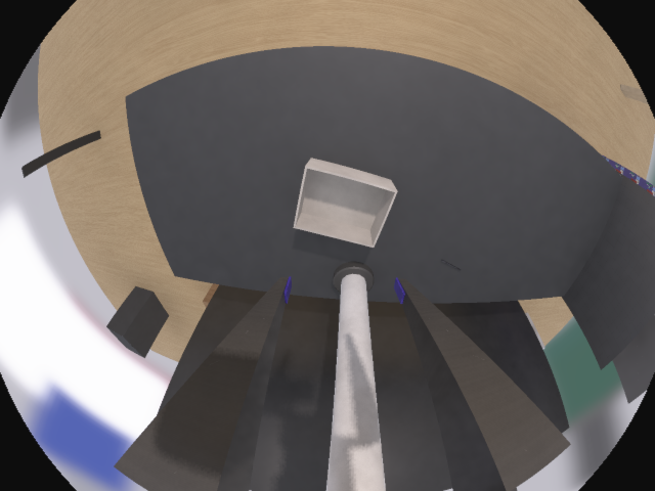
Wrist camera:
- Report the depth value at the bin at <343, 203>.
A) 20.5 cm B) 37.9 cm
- B
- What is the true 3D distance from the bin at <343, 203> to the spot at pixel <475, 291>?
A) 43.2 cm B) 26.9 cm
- A
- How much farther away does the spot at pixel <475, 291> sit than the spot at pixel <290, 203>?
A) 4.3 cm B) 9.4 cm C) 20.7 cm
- B
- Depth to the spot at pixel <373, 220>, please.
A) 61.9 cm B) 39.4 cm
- B
